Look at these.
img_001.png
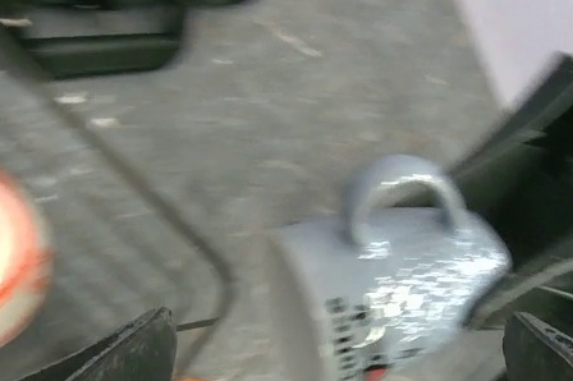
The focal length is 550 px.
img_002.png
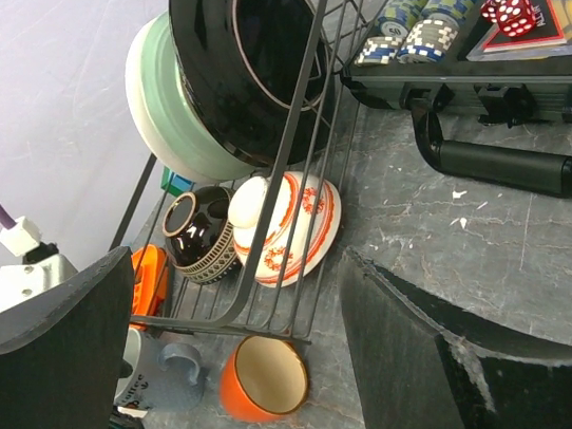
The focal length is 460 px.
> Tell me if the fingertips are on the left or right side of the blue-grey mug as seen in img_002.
Right
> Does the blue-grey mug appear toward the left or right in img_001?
Right
